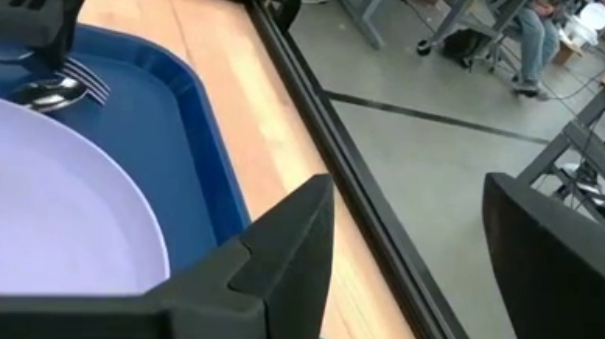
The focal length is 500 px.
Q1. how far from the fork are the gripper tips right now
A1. 389 millimetres

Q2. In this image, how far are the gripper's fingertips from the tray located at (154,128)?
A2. 365 millimetres

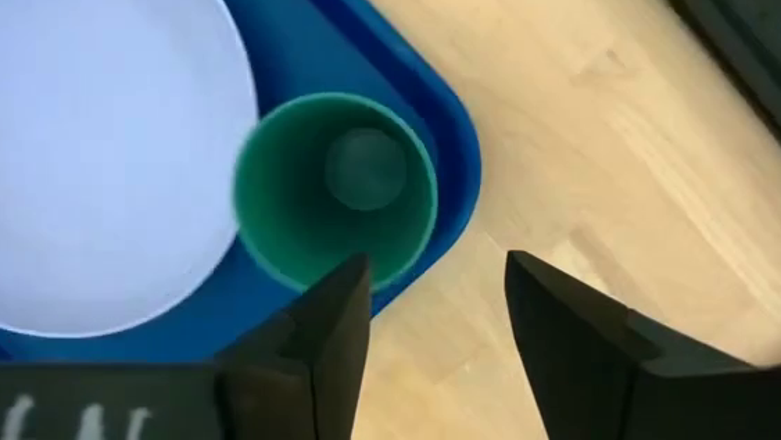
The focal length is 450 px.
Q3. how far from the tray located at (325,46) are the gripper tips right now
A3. 188 millimetres

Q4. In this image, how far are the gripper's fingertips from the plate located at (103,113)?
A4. 251 millimetres

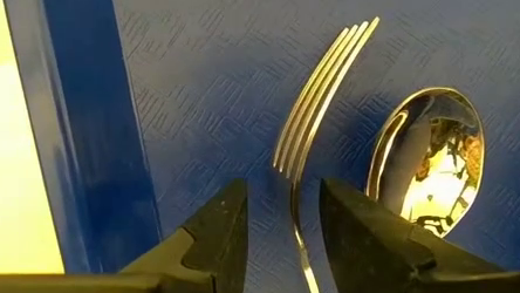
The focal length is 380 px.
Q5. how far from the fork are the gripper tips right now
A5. 35 millimetres

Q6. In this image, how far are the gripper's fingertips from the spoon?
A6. 42 millimetres

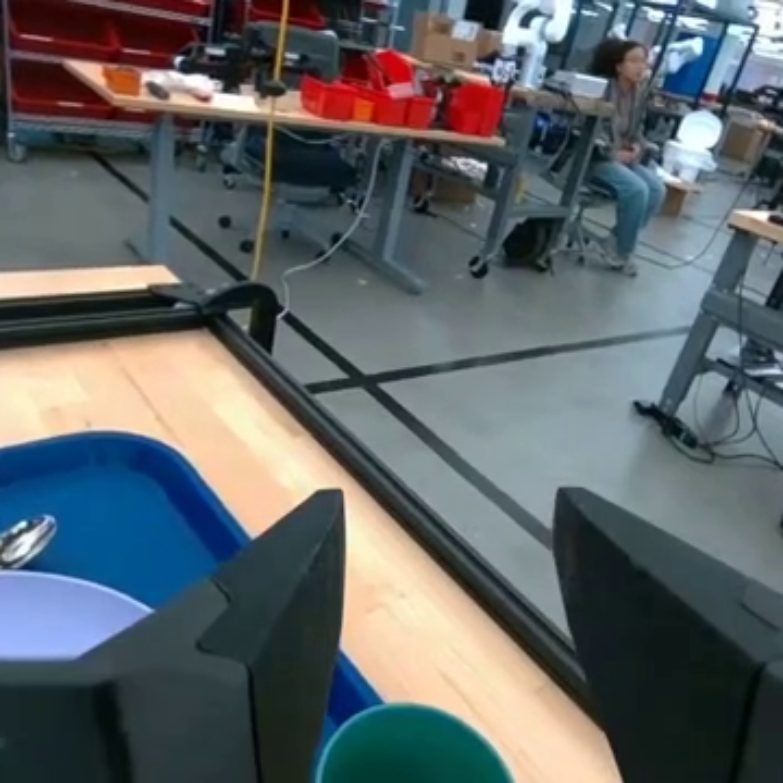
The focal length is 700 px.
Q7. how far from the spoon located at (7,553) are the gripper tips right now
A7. 405 millimetres

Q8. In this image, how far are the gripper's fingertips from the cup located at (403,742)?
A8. 220 millimetres

